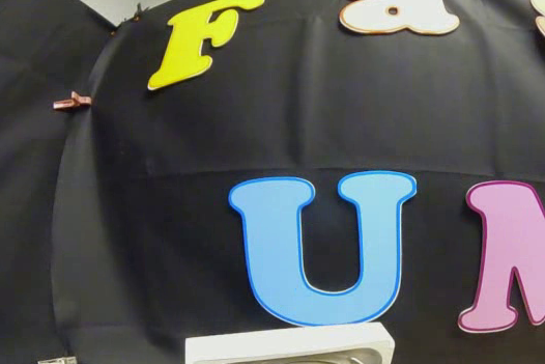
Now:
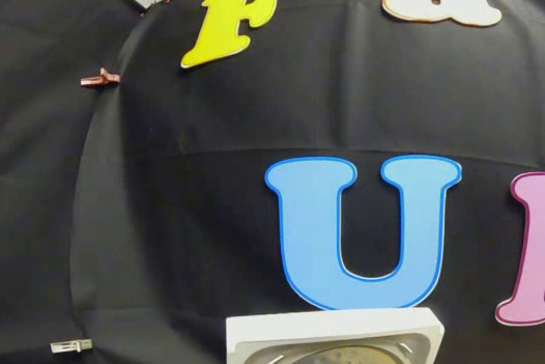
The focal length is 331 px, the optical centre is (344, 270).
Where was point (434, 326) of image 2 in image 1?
[384, 340]
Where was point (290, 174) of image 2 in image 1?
[252, 195]
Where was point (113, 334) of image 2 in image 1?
[96, 351]
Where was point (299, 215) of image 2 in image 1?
[262, 234]
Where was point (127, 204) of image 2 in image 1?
[103, 226]
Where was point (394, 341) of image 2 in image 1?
[345, 356]
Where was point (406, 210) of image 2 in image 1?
[363, 225]
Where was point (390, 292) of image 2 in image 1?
[352, 306]
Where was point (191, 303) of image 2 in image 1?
[167, 320]
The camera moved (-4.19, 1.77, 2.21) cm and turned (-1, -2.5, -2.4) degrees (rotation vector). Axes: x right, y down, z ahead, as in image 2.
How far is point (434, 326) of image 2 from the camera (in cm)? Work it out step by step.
Match in image 1: (384, 340)
Lens distortion: too large to triangulate
Estimated depth ≈ 36.0 cm
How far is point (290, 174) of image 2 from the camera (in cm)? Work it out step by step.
Match in image 1: (252, 195)
Lens distortion: too large to triangulate
Estimated depth ≈ 57.0 cm
